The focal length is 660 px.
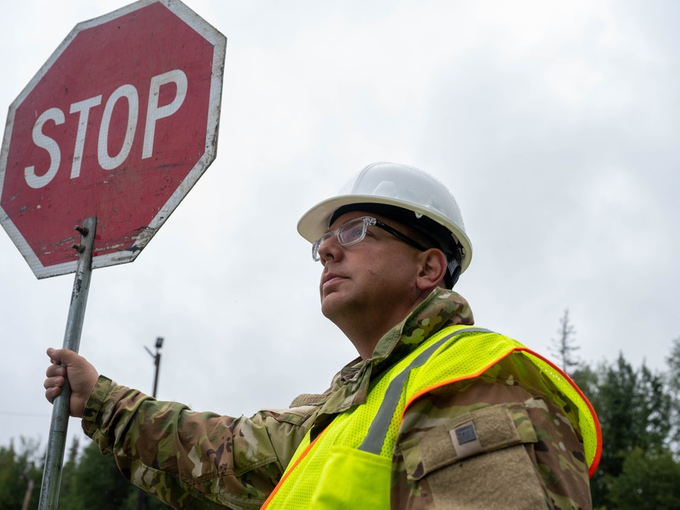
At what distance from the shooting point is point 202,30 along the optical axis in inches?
107

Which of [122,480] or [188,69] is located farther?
[122,480]

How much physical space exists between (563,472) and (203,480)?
1.84 metres

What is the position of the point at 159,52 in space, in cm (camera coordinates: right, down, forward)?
(-76, -85, 279)

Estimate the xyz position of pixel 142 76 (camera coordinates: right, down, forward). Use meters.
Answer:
(-0.83, -0.75, 2.79)

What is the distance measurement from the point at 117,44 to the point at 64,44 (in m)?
0.34

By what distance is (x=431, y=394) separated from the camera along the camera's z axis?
1590 mm

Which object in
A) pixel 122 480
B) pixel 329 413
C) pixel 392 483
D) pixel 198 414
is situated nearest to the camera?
pixel 392 483

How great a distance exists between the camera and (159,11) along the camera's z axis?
2847 mm

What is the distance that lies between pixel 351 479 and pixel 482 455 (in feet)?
1.09

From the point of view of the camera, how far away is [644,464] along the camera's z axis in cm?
3172

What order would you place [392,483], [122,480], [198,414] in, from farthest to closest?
[122,480] → [198,414] → [392,483]

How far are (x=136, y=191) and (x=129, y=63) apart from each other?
0.64 meters

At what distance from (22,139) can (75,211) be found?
600 mm

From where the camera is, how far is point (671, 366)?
39732 millimetres

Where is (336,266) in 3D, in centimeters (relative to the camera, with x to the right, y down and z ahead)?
(-1, 5, 275)

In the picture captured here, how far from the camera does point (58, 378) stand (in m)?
2.45

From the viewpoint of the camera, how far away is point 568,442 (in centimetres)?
160

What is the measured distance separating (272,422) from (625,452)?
1560 inches

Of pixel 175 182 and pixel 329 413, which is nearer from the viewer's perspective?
pixel 329 413

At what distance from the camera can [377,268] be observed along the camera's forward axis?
2692mm

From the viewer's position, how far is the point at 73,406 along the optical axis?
8.62 ft

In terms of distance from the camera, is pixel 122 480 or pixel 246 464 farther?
pixel 122 480
